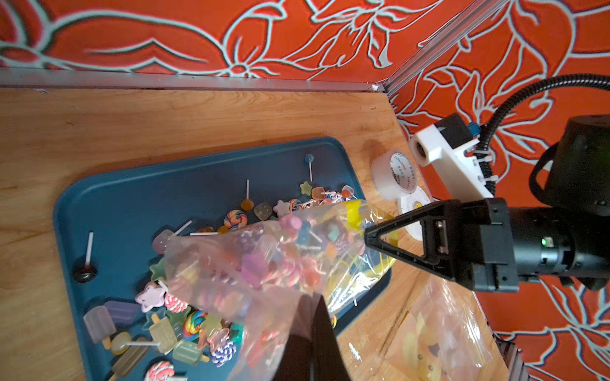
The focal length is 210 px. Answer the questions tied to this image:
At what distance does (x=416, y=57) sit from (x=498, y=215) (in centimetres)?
52.5

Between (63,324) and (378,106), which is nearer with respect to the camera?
(63,324)

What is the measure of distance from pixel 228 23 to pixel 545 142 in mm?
622

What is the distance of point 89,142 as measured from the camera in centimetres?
22.5

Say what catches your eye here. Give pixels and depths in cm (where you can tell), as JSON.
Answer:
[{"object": "bag", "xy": [264, 264]}, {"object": "tray", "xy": [132, 198], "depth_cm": 22.7}]

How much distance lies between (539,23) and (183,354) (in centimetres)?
74.5

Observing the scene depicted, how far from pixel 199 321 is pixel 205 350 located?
0.097 feet

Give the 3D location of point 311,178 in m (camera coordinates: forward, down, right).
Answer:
(0.361, -0.010, 0.005)

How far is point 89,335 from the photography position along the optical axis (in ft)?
0.59

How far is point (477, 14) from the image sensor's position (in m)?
0.46

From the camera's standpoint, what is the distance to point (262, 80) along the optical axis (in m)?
0.40

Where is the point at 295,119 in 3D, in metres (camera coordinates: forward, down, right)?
(0.388, -0.110, -0.023)

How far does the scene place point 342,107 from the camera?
467 millimetres

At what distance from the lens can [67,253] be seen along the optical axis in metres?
0.19

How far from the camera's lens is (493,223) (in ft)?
0.57

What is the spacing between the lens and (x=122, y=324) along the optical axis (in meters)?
0.19

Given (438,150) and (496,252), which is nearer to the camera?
(496,252)

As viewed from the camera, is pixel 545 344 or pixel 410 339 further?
pixel 545 344
